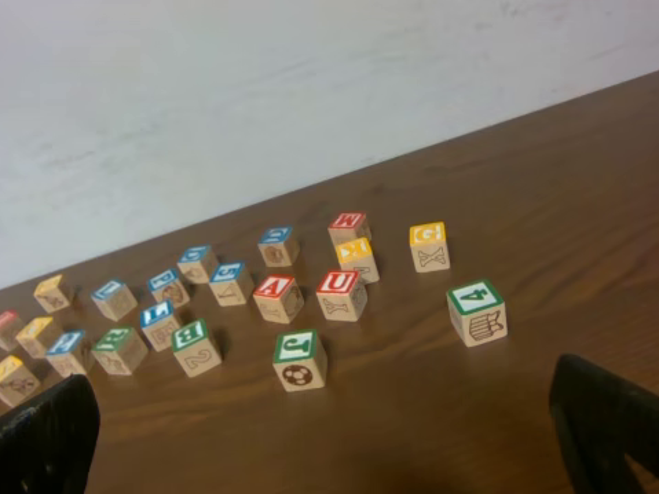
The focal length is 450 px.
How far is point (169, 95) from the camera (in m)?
0.552
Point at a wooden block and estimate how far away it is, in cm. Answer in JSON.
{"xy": [299, 355], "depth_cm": 31.2}
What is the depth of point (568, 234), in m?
0.376
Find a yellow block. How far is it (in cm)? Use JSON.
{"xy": [428, 233], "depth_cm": 38.8}
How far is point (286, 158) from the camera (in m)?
0.606
